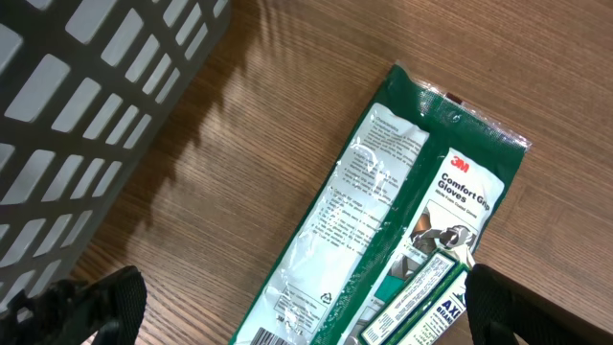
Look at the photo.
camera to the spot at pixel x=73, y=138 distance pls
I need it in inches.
5.7 in
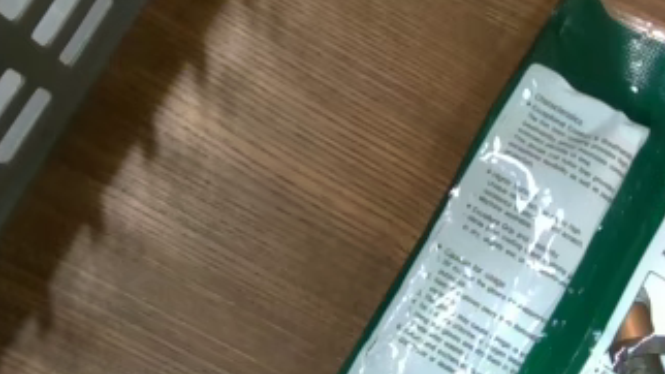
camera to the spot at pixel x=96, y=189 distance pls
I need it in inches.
10.4 in
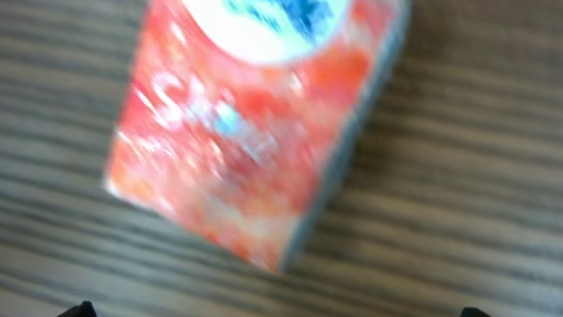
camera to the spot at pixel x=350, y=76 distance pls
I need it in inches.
3.6 in
